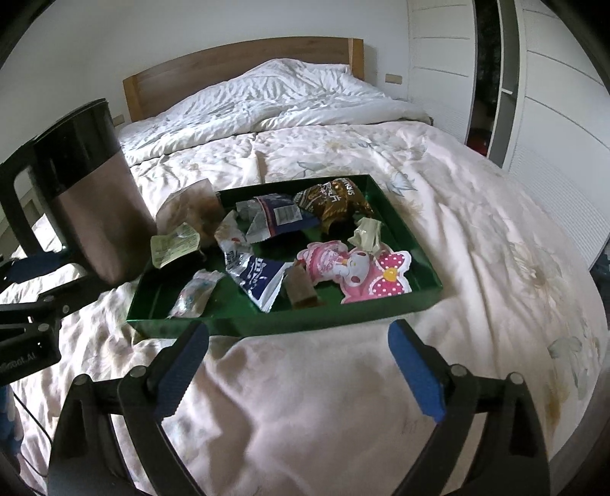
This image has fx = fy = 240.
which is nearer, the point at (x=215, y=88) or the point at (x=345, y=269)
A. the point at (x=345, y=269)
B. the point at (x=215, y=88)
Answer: A
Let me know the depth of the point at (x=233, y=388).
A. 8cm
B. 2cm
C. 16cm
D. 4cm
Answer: C
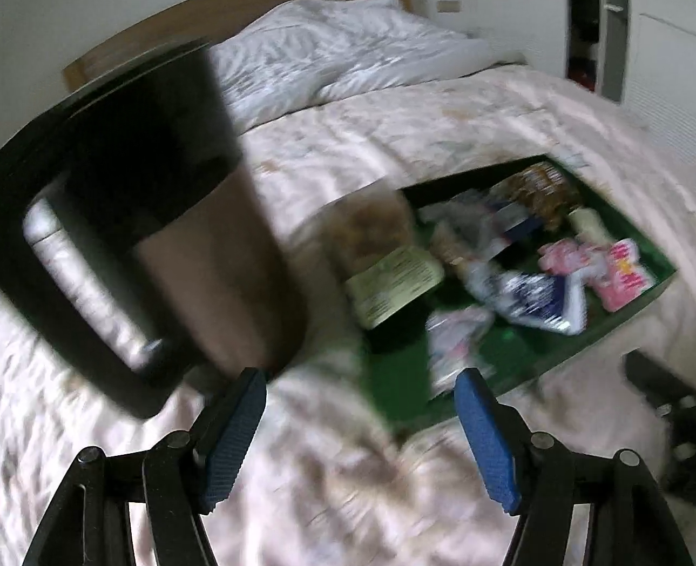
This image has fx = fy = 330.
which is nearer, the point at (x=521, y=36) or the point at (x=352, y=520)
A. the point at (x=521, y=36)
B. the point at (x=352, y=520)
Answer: B
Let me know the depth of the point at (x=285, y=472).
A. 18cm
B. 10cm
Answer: A
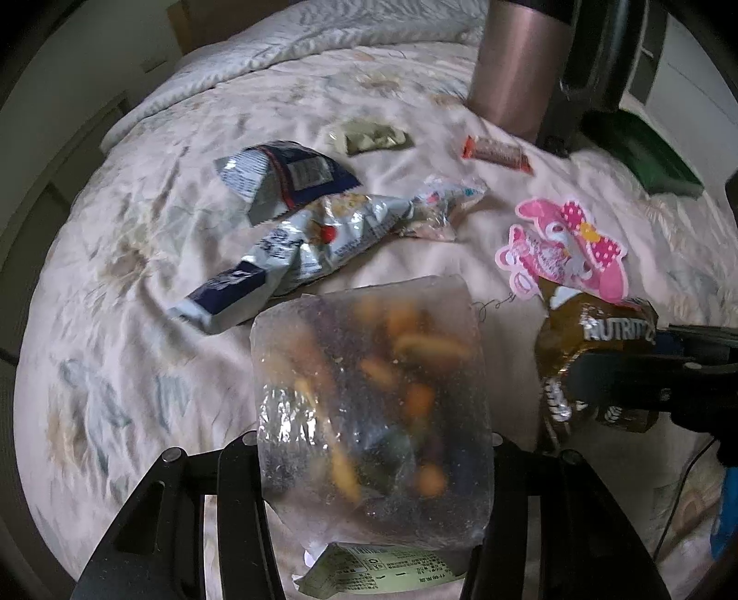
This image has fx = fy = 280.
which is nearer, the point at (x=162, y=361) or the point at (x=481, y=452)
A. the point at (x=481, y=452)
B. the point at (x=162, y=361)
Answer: A
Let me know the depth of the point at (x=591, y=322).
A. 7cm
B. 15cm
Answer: A
